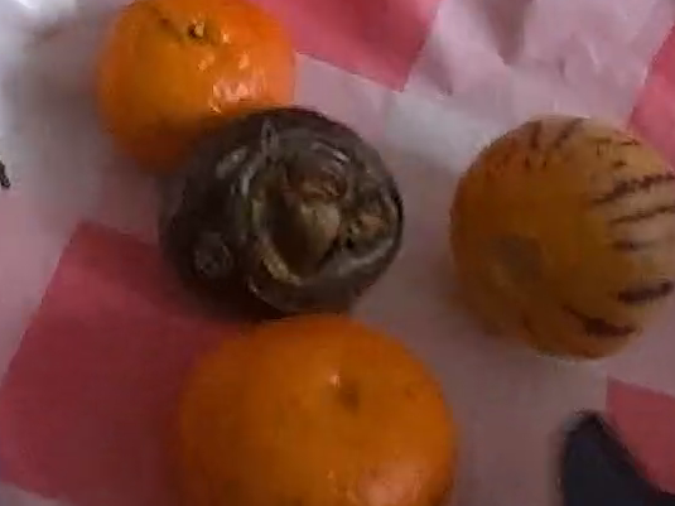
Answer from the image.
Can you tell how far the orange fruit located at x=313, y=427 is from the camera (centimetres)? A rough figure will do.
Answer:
10 cm
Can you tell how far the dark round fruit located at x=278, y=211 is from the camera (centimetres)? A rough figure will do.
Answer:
13 cm
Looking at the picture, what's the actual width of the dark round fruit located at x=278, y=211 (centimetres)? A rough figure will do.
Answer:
4 cm
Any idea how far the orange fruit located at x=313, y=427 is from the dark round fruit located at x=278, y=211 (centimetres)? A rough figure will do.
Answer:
4 cm
